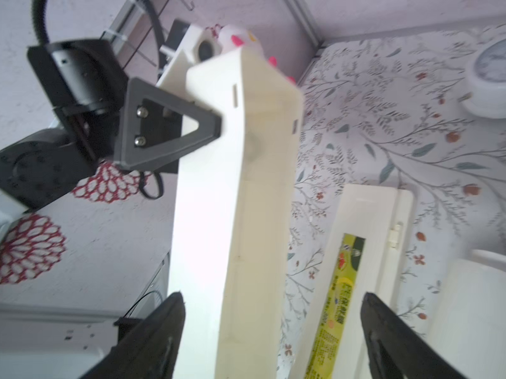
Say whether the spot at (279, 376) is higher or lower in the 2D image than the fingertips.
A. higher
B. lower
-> B.
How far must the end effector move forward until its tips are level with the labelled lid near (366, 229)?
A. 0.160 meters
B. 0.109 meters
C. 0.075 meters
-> A.
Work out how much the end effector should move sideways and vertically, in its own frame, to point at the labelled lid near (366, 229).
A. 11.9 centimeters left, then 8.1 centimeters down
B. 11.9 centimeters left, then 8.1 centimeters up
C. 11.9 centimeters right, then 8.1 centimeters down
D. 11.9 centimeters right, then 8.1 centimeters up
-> C.
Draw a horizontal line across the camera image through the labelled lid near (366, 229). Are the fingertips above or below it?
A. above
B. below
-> B.
